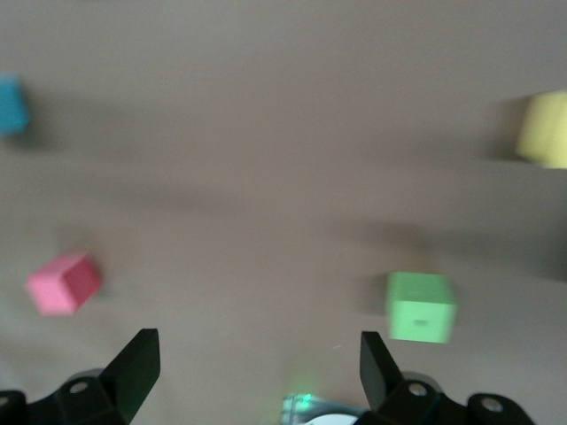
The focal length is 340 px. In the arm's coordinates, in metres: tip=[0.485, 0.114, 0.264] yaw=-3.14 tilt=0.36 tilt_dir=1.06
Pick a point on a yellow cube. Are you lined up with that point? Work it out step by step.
Yellow cube: pixel (542, 143)
Going straight down, the gripper lands at: (315, 170)
Offset right in the image ≈ 0.227 m
Offset up in the image ≈ 0.045 m
Image right, in the arm's axes = (cos(yaw), sin(yaw)) = (cos(-3.14), sin(-3.14)) = (-1.000, -0.002)
Image up, in the arm's axes = (-sin(yaw), cos(yaw)) = (0.002, -1.000)
Move = offset right · image right + offset up · image up = 0.227 · (-1.000, -0.002) + 0.045 · (0.002, -1.000) = (-0.227, -0.045) m
Target = tip + move = (0.485, 0.114) + (-0.227, -0.045) = (0.258, 0.069) m
Length of the move = √((-0.227)² + (-0.045)²) = 0.231 m
Lined up (within 0.02 m)? 0.231 ≥ 0.02, so no
